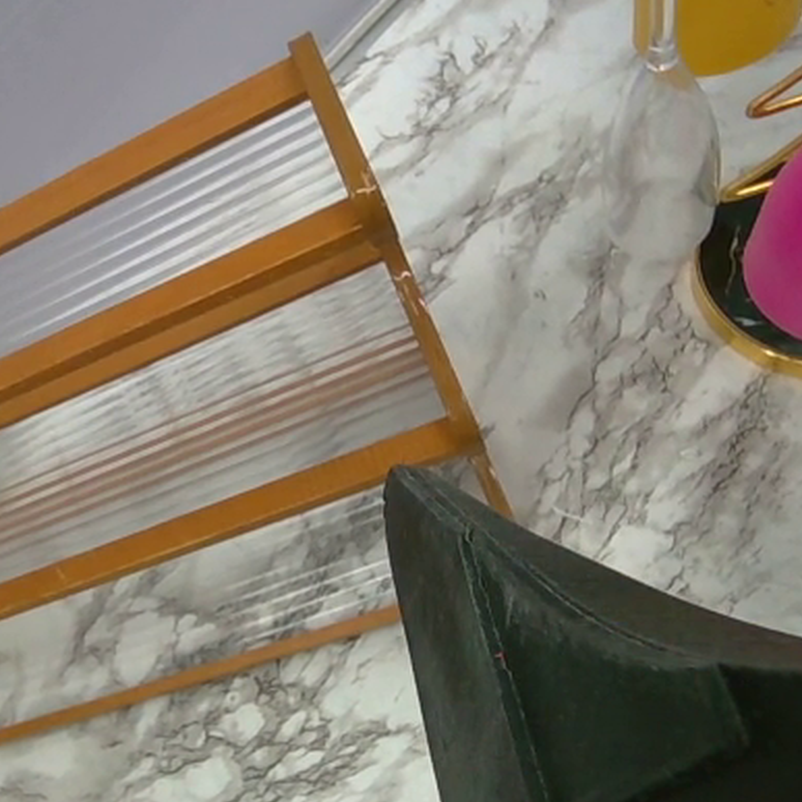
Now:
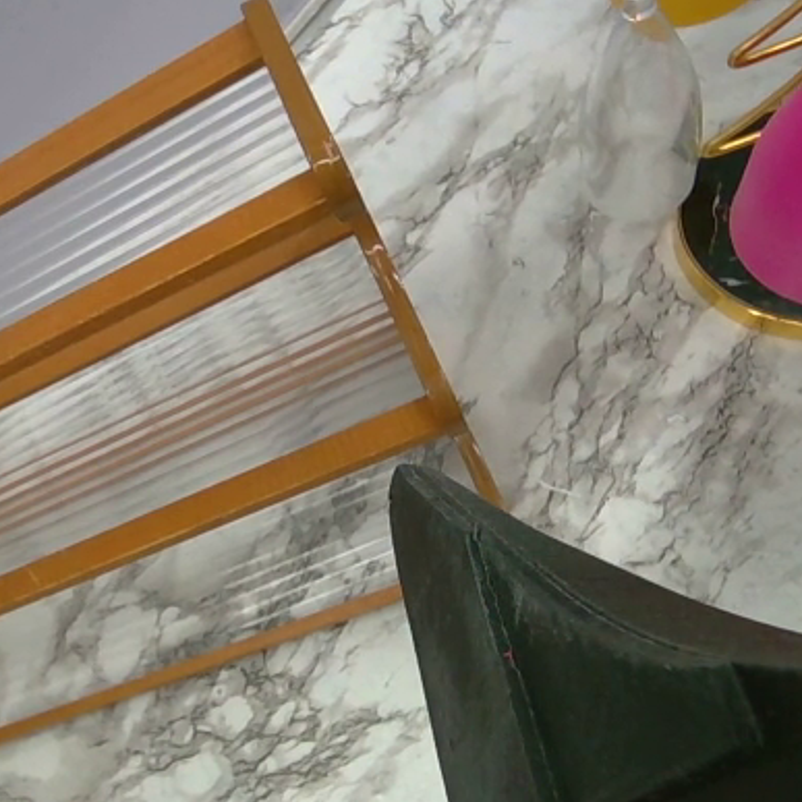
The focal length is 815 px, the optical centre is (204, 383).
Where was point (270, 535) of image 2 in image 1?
[288, 549]
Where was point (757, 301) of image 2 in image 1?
[771, 341]
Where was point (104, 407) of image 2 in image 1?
[130, 418]
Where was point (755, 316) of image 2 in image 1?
[768, 355]
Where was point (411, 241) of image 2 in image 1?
[436, 270]
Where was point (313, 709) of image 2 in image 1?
[324, 719]
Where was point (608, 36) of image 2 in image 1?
[633, 81]
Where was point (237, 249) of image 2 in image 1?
[276, 269]
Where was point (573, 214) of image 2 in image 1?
[594, 250]
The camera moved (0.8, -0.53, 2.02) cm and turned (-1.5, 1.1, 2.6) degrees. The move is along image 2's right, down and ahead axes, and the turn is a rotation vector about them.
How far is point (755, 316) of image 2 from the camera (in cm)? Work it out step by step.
Match in image 1: (768, 355)
Lens distortion: too large to triangulate
Depth by eye: about 46.3 cm
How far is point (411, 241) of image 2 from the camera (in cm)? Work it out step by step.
Match in image 1: (436, 270)
Lens distortion: small
Without the rotation = (436, 270) rotated by (1.5, -1.1, -2.6) degrees = (414, 239)
Disparity in x = 414 - 411 = 3 px, too small to triangulate
Depth by eye: about 59.7 cm
